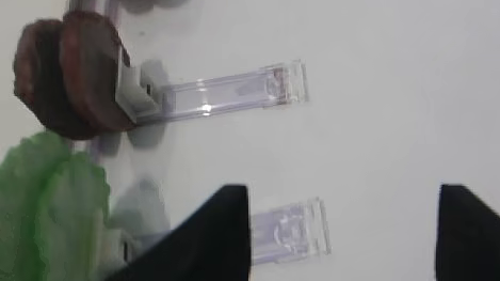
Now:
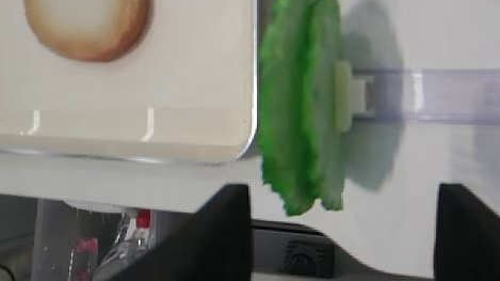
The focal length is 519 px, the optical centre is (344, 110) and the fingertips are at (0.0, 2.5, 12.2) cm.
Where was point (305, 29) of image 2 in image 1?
[44, 175]
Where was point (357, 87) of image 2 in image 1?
[111, 235]
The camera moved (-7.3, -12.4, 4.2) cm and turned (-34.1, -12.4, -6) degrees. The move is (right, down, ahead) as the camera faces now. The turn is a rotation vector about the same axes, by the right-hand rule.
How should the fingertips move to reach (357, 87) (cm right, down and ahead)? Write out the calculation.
Same point in image 1: (111, 235)
Lens distortion: small
Without the rotation = (111, 235) rotated by (34.1, 12.4, 6) degrees = (236, -103)
Shift in y = -103 - 87 = -190 px
Pixels from centre = -103 - 110 = -213 px
Depth = (focal length * move down - pixels from centre * move ahead) / shift = (519 * (-12.4) - (-213) * 4.2) / (-190) = (-6435.6 - (-894.6)) / (-190) = -5541 / (-190) = 29.2 cm
Right of the camera = (x - centre x) * depth / focal length = (357 - 344) * 29.2 / 519 = 0.7 cm
Down from the camera = (y - centre y) * depth / focal length = (87 - 110) * 29.2 / 519 = -1.3 cm
Offset = (right, down, depth) - fingertips = (0.7, -1.3, 29.2) - (0.0, 2.5, 12.2) = (0.7, -3.8, 17.0) cm
Would closing now pinch that exact spot? no
